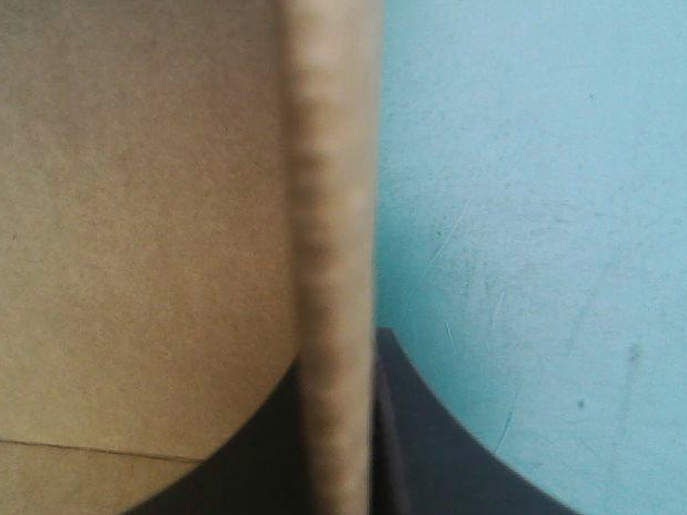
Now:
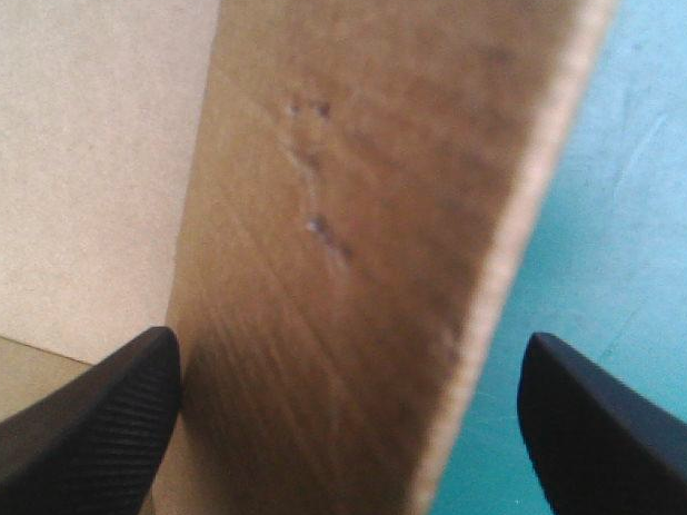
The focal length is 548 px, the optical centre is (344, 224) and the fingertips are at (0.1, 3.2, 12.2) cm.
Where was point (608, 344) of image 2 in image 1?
[509, 408]
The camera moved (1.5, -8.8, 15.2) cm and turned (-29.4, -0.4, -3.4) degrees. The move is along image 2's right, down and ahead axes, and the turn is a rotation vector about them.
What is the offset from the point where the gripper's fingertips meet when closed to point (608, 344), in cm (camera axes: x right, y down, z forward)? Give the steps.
In image 1: (509, 408)
Lens distortion: small
Corrected for the turn = (509, 408) rotated by (29.4, 0.4, 3.4) degrees = (504, 129)
Parallax in y = 129 − 344 = -215 px
Pixels from centre = 129 − 224 = -95 px
Depth = (focal length × move down − pixels from centre × move ahead) / parallax = (548 × (-8.8) − (-95) × 15.2) / (-215) = (-4822.4 − (-1444)) / (-215) = -3378.4 / (-215) = 15.7 cm
Right of the camera = (x − centre x) × depth / focal length = (608 − 344) × 15.7 / 548 = 7.6 cm
Down from the camera = (y − centre y) × depth / focal length = (344 − 224) × 15.7 / 548 = 3.4 cm
Offset = (right, down, depth) − fingertips = (7.6, 3.4, 15.7) − (0.1, 3.2, 12.2) = (7.5, 0.2, 3.5) cm
Would the fingertips close on that exact spot? no
